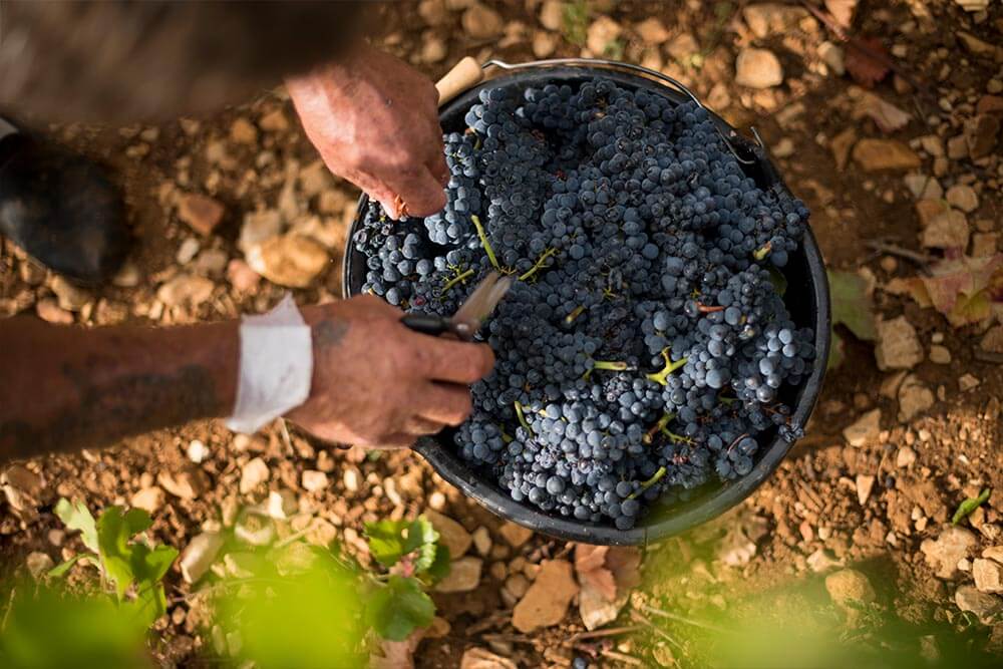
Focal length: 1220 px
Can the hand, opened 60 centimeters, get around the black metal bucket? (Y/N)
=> Y
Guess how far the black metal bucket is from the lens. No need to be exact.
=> 84 centimeters
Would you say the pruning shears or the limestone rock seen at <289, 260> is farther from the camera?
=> the limestone rock
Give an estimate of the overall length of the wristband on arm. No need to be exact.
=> 8 centimeters
